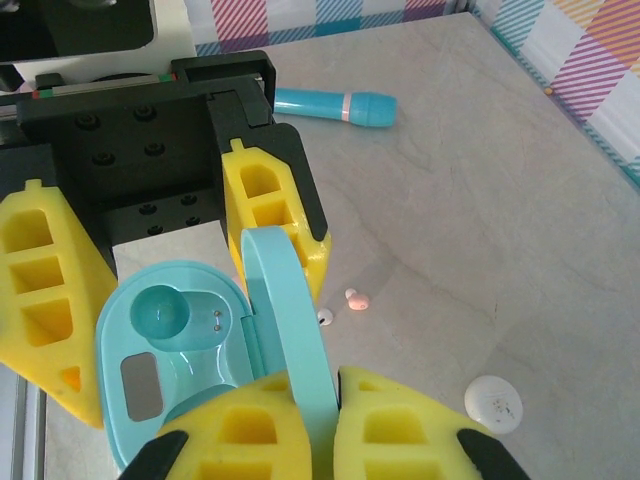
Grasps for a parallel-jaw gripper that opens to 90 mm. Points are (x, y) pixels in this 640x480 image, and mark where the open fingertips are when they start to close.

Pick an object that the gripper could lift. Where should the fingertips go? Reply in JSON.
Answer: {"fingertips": [[472, 430], [512, 383]]}

